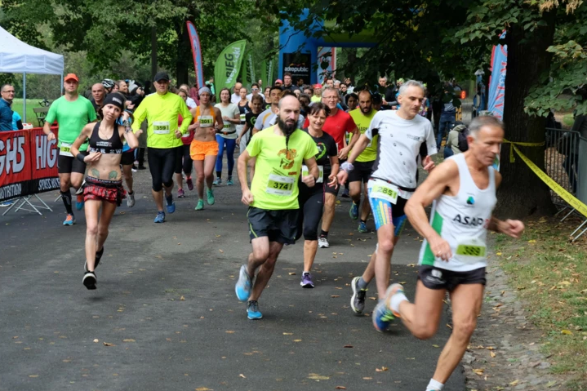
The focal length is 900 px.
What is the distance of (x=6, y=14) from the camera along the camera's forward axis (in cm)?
3888

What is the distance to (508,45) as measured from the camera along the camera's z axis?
13.3m

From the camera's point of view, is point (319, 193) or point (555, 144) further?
point (555, 144)

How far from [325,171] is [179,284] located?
2829 mm

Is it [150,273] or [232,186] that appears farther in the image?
[232,186]

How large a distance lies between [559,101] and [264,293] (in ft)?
15.0

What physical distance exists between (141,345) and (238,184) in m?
12.5

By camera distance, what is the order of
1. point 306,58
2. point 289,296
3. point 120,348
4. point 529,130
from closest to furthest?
point 120,348
point 289,296
point 529,130
point 306,58

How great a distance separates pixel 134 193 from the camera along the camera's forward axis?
1750 centimetres

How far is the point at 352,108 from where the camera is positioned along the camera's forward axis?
17059mm

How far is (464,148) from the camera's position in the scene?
490 inches

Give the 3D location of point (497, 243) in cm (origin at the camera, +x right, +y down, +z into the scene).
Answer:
(270, 64, 1185)

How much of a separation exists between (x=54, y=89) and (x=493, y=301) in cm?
6391

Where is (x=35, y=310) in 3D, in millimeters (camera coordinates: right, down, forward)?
(-2304, 1028, 8020)

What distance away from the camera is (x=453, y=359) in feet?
17.7

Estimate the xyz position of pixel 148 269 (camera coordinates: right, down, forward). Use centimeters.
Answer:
(-163, 83, 1008)

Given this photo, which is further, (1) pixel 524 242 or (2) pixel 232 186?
(2) pixel 232 186

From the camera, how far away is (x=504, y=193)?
1346 centimetres

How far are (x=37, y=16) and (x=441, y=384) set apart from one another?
34.7m

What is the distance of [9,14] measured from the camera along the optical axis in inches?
1479

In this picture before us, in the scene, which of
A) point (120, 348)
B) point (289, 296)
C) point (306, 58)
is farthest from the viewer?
point (306, 58)

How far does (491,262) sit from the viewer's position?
1076cm

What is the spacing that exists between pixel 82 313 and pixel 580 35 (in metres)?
6.89
